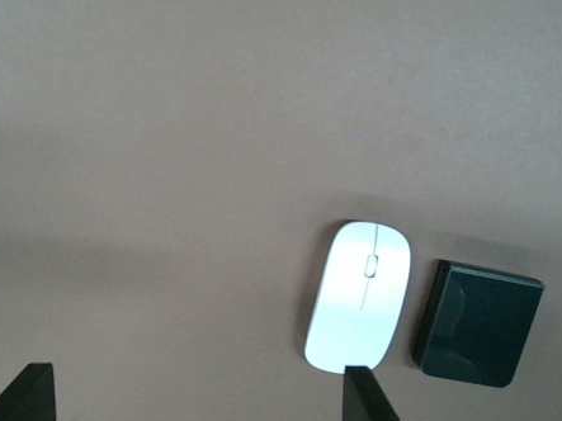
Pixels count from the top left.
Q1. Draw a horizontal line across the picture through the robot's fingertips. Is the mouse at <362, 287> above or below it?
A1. above

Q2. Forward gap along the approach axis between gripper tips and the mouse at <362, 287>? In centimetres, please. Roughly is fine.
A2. 16 cm

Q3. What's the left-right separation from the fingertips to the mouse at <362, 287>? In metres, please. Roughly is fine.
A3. 0.10 m right

